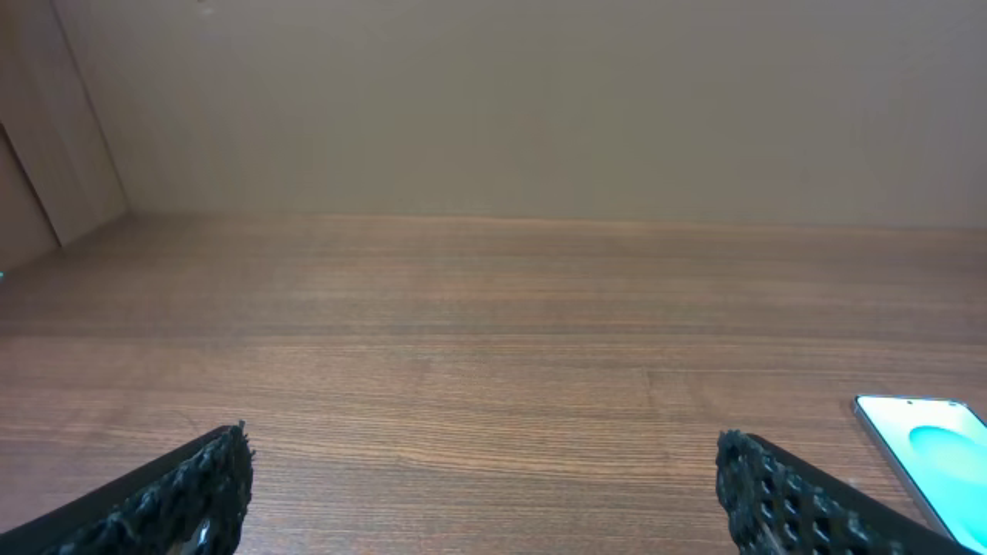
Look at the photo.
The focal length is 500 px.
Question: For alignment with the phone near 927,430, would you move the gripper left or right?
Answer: right

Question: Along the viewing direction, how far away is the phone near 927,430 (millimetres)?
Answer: 314 mm

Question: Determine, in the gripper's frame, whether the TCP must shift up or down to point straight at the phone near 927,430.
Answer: down

